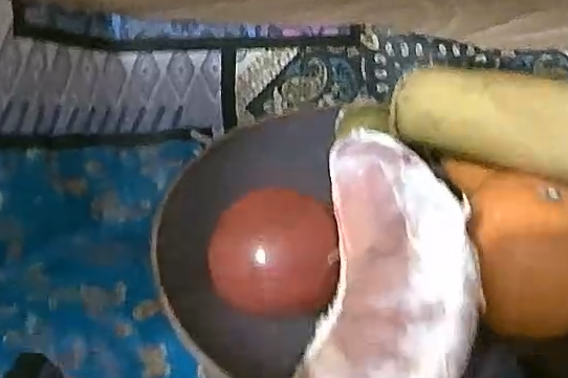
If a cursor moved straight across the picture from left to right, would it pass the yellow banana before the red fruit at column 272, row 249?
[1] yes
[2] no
2
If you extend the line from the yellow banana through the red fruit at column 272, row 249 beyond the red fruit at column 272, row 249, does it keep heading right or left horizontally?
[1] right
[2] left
2
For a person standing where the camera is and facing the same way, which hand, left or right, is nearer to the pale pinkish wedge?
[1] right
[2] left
1
